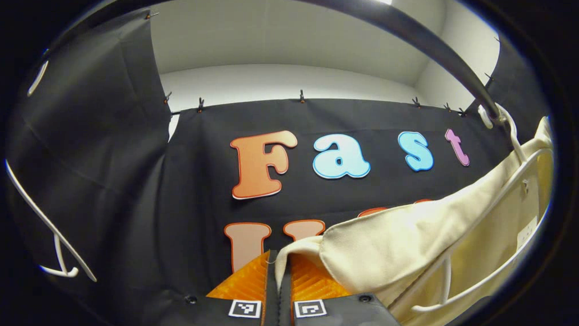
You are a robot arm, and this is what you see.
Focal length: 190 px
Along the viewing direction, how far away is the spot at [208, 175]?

Close to 26.3 inches.

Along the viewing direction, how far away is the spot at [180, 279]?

Close to 16.7 inches.

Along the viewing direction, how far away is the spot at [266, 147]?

Close to 28.4 inches.

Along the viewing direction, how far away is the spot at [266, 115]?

Close to 32.5 inches.

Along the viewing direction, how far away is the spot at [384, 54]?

Close to 58.7 inches.

